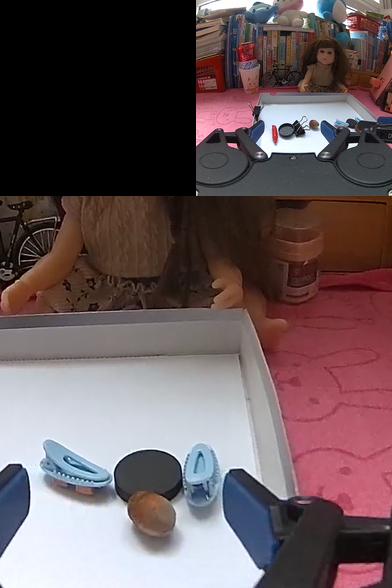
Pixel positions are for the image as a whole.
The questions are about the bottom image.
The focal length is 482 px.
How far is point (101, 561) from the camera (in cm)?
19.2
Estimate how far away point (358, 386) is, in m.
0.285
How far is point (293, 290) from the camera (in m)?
0.384
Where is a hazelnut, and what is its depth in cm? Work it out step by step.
Location: (151, 513)
Edges: (127, 514), (176, 514)
Size in pixels = 176 − 127 = 49 px
True size ≈ 2.1 cm
Distance from the camera = focal length × true size ÷ size in pixels = 482 × 2.1 ÷ 49 = 20.7 cm
